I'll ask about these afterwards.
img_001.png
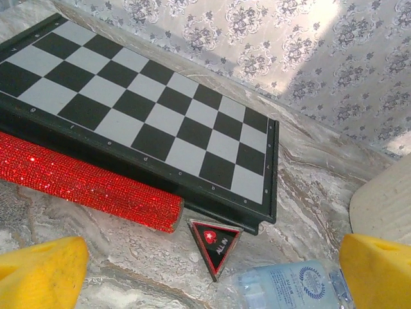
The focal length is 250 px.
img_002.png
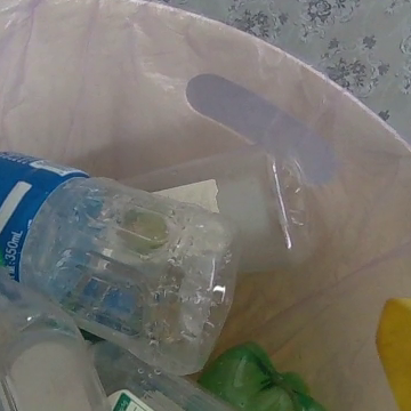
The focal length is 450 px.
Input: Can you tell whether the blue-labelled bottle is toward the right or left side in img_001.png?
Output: right
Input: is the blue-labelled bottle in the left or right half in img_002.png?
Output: left
